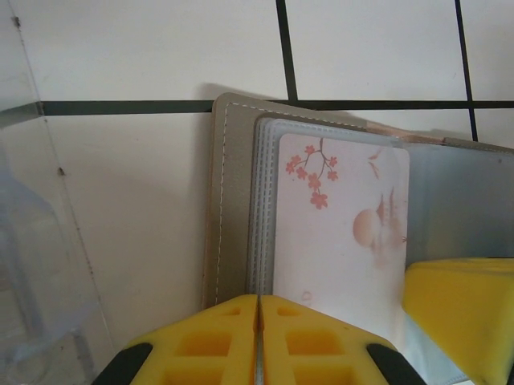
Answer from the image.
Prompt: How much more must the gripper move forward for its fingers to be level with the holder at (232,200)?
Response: around 17 millimeters

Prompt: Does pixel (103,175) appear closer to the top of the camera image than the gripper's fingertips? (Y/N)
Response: Y

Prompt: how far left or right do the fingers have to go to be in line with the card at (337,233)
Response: 25 millimeters to the right

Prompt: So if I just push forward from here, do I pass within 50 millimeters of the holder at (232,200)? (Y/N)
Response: Y

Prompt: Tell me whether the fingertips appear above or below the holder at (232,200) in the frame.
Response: below

